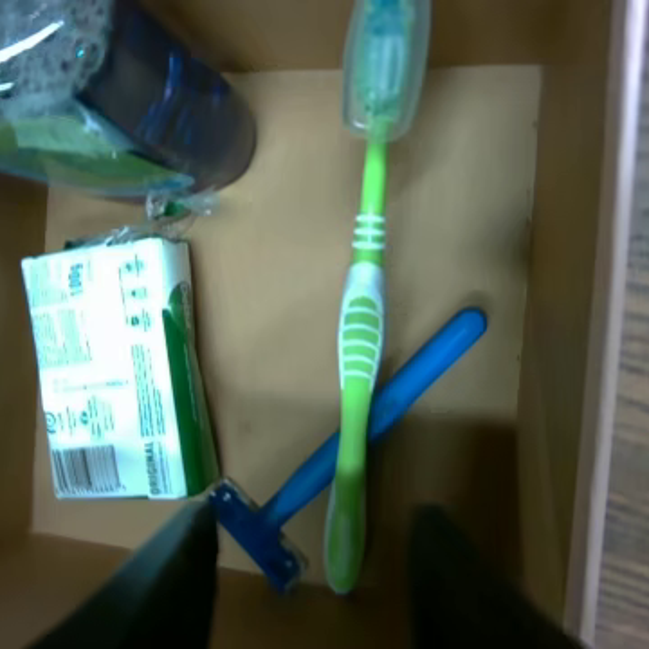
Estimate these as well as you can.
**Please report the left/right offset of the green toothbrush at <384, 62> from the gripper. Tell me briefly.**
Should be 1.9 centimetres right.

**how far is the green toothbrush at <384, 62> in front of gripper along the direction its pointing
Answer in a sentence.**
I'd say 7.3 centimetres.

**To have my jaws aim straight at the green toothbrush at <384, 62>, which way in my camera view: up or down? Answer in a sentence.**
Go up to aim at the green toothbrush at <384, 62>.

